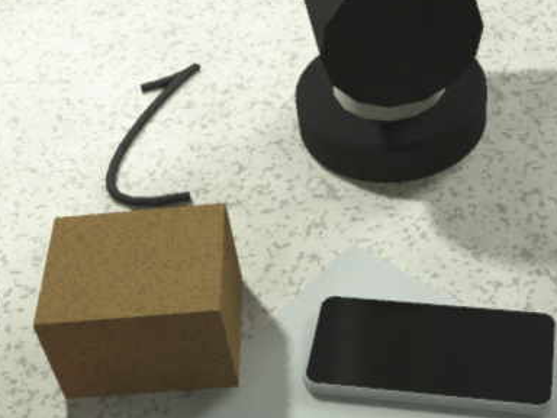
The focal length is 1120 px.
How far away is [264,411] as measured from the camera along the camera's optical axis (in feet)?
2.080

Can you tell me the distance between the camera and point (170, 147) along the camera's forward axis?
803mm

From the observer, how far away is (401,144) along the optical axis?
72.5 cm

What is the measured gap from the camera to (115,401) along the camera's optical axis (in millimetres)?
652

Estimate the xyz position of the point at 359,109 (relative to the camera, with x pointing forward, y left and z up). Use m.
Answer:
(0.744, -0.054, 0.066)

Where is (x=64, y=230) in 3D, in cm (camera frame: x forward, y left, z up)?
(65.7, 12.6, -1.2)

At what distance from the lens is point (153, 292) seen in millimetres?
614

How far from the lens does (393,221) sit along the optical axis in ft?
2.379

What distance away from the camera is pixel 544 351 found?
62.9 centimetres

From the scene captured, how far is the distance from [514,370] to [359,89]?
0.198 meters

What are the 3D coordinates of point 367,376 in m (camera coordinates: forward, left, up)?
(0.632, -0.050, -0.095)

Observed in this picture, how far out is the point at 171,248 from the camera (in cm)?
63.5

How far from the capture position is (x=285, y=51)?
2.838ft
